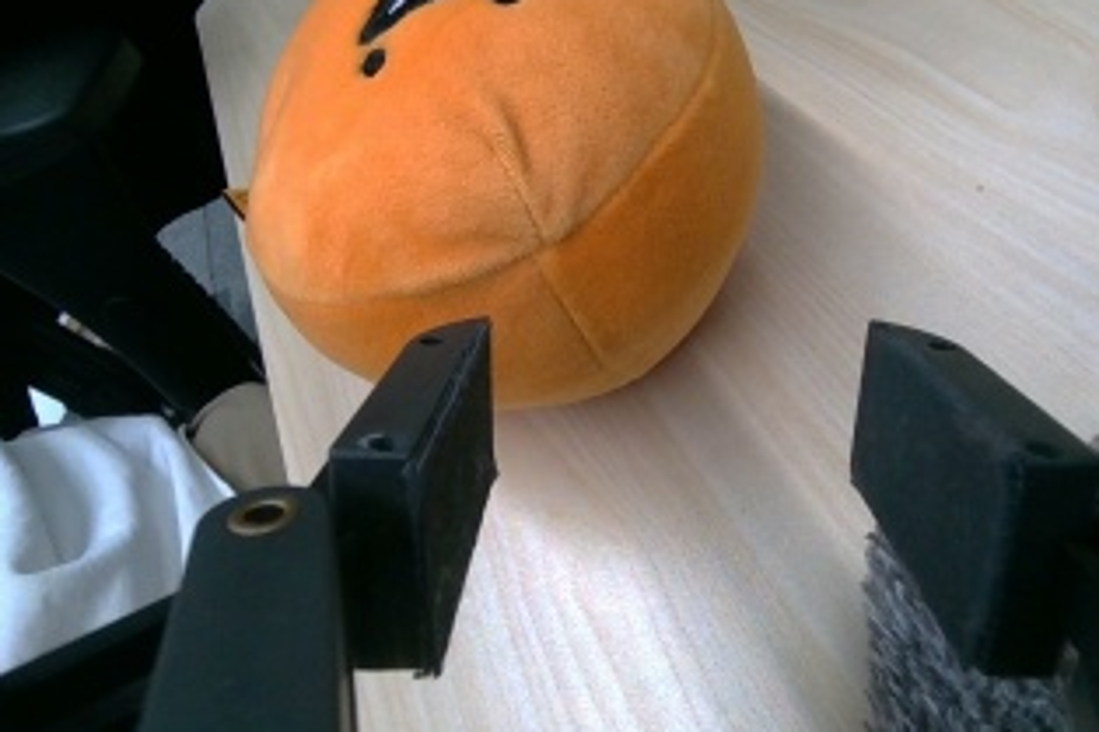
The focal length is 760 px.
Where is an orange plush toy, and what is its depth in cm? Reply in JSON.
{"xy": [512, 148], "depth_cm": 12.9}
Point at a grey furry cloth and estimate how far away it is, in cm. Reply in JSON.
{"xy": [932, 698], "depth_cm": 12.4}
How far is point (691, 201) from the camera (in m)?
0.144
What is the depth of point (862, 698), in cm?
14.1
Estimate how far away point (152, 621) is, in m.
0.065
